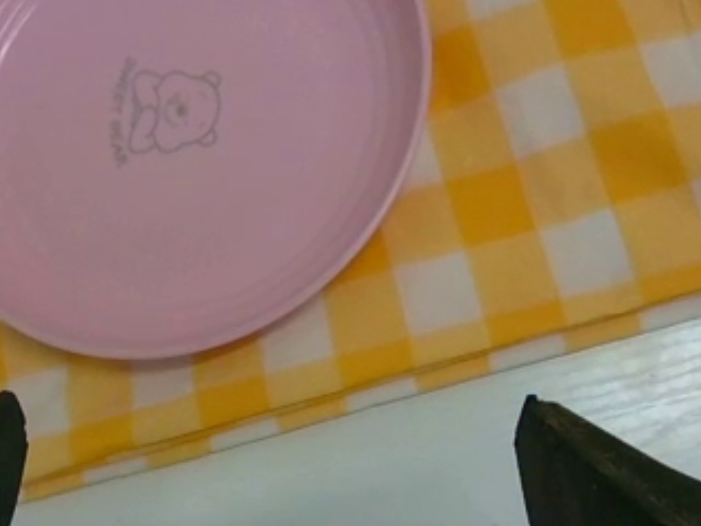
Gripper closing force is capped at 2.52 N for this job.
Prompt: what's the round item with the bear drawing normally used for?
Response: serving or holding food

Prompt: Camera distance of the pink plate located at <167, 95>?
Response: 33.2cm.

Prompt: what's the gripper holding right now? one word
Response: nothing

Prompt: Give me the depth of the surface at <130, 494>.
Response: 30.6cm.

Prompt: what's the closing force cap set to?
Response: The closing force is capped at 2.52 N.

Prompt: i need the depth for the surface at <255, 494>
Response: 29.9cm.

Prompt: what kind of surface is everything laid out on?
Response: A yellow and white checked cloth on a pale, whitish surface.

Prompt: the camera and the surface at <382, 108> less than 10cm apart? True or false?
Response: False.

